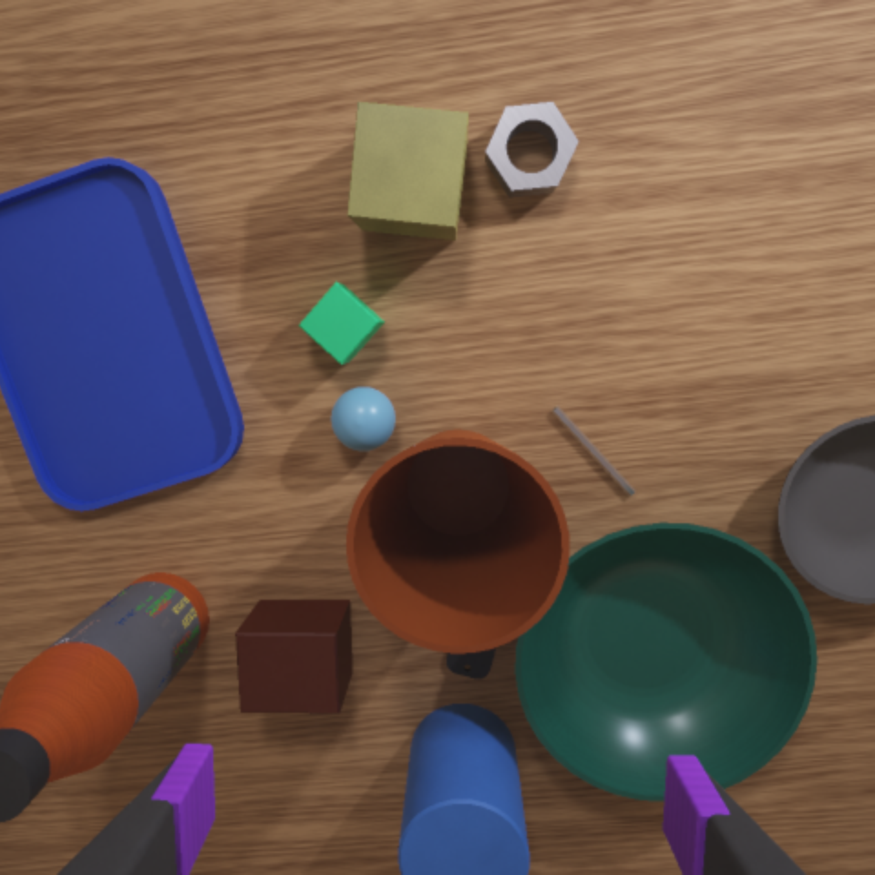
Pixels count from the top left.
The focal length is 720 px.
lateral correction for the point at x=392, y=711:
2.7 cm to the left.
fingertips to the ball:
23.1 cm.
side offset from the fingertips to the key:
1.9 cm to the right.
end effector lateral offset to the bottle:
14.7 cm to the left.
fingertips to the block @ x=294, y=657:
23.5 cm.
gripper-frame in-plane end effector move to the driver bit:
8.1 cm to the right, 2.7 cm up.
